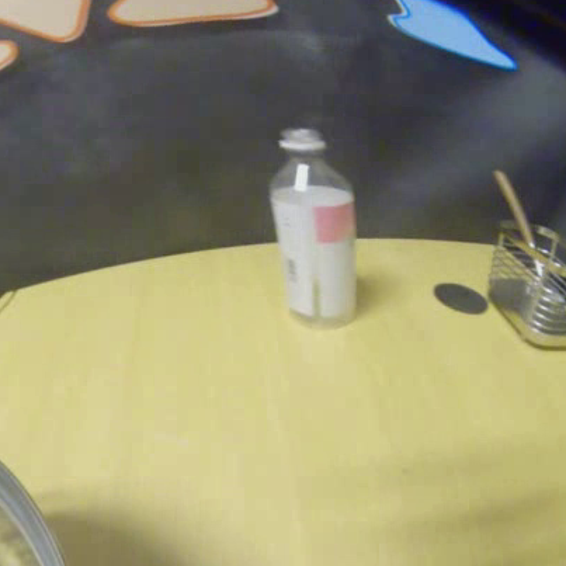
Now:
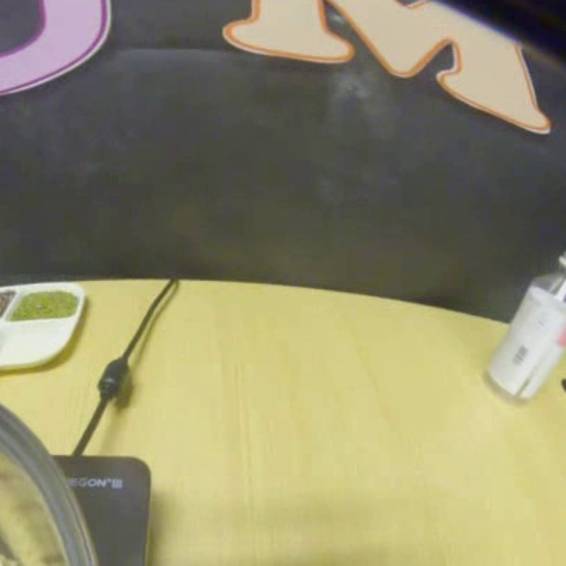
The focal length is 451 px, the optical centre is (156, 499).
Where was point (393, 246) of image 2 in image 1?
[180, 199]
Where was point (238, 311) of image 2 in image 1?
[43, 309]
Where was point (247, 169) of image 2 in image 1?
[6, 186]
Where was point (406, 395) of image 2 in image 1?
[160, 352]
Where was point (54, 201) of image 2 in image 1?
out of view
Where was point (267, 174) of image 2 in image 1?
[24, 184]
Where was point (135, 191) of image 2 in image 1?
out of view
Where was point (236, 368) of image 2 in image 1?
[11, 366]
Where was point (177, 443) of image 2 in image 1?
out of view
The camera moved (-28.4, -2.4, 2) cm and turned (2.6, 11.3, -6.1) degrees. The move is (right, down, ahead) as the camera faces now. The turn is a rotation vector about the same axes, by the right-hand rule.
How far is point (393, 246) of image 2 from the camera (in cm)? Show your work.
In image 1: (180, 199)
Lens distortion: too large to triangulate
Depth ≈ 38.6 cm
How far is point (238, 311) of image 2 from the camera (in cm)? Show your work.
In image 1: (43, 309)
Lens distortion: too large to triangulate
Depth ≈ 43.4 cm
